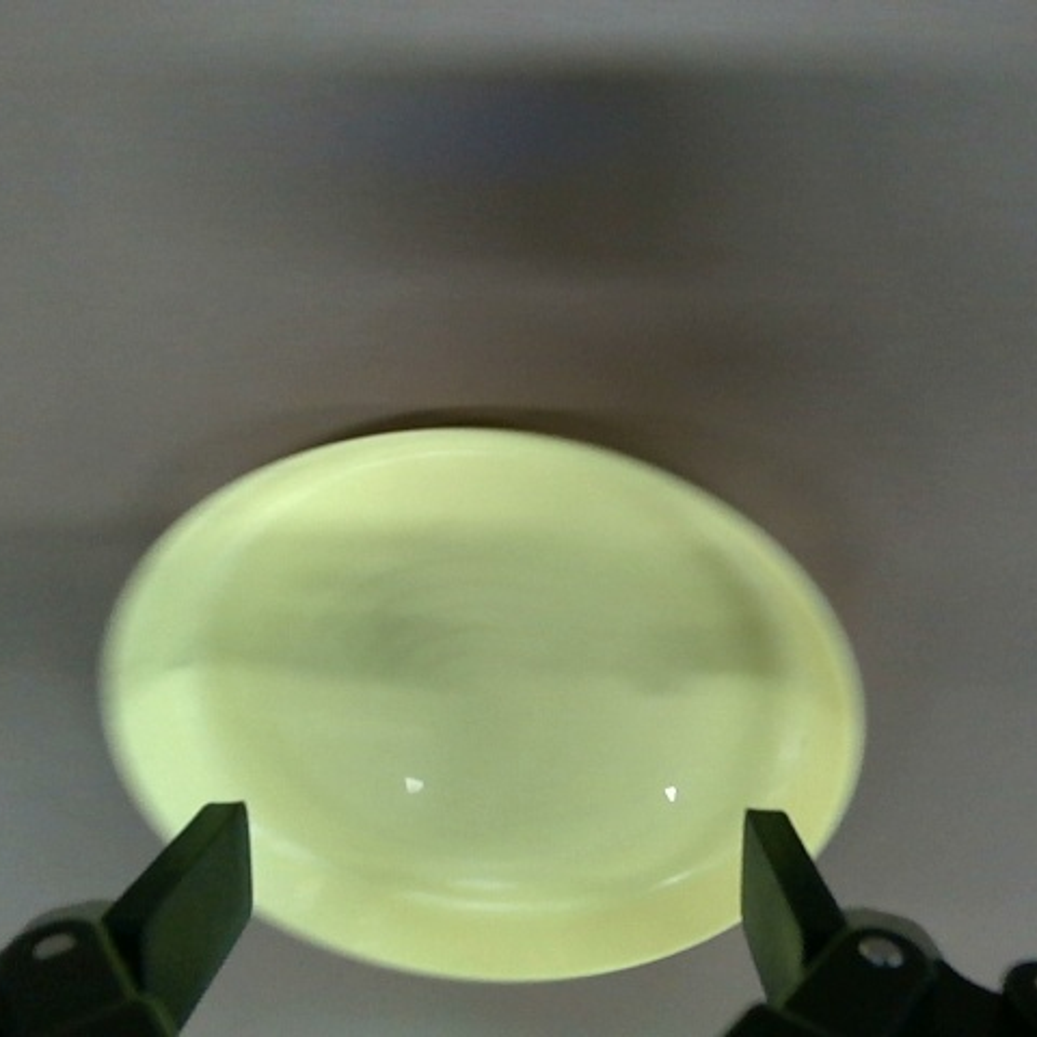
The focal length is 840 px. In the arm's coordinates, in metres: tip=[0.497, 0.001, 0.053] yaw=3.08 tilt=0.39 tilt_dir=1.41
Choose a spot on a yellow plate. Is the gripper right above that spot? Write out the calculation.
Yellow plate: at (491, 690)
Where the gripper would land: (521, 647)
Error right in the image ≈ -0.008 m
Error up in the image ≈ -0.015 m
Image right, in the arm's axes = (cos(yaw), sin(yaw)) = (cos(3.08), sin(3.08)) = (-0.998, 0.062)
Image up, in the arm's axes = (-sin(yaw), cos(yaw)) = (-0.062, -0.998)
Move = error right * image right + error up * image up = -0.008 * (-0.998, 0.062) + (-0.015) * (-0.062, -0.998) = (0.009, 0.014) m
Target = tip + move = (0.497, 0.001) + (0.009, 0.014) = (0.506, 0.015) m
Distance to move = sqrt(0.009^2 + 0.014^2) = 0.017 m
Lined up (within 0.02 m)? 0.017 < 0.02, so yes
